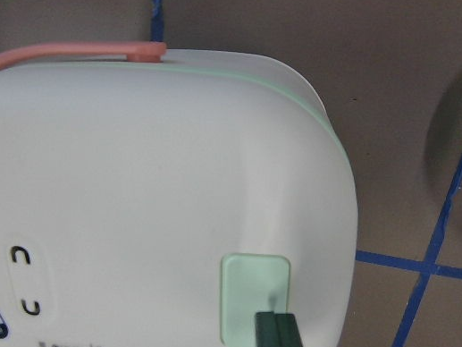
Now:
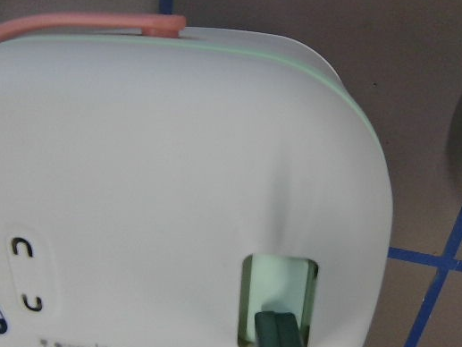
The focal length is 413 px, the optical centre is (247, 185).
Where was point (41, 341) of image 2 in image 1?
[39, 343]
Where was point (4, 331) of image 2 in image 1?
[5, 335]
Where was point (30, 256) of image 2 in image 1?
[28, 263]
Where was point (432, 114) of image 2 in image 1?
[408, 127]
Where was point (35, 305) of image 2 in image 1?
[33, 309]
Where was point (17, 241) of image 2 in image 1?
[16, 249]
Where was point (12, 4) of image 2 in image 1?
[10, 27]
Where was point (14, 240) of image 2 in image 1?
[13, 248]
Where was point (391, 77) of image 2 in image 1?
[370, 92]
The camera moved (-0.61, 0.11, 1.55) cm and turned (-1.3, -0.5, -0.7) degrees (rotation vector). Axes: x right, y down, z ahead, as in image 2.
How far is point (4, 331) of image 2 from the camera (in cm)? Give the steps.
In image 1: (5, 335)
Lens distortion: small
Corrected for the turn = (5, 335) rotated by (1.3, 0.5, 0.7) degrees = (10, 321)
Parallax in y = 321 - 331 = -10 px
Pixels from centre = 321 - 185 = 136 px
Depth = (focal length × move down - pixels from centre × move ahead) / parallax = (413 × 0.11 - 136 × 1.55) / (-10) = (45.43 - 210.8) / (-10) = -165.37 / (-10) = 16.5 cm
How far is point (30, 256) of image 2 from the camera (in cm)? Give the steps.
In image 1: (28, 263)
Lens distortion: small
Corrected for the turn = (28, 263) rotated by (1.3, 0.5, 0.7) degrees = (33, 250)
Parallax in y = 250 - 256 = -6 px, too small to triangulate
Estimated depth ≈ 15.4 cm
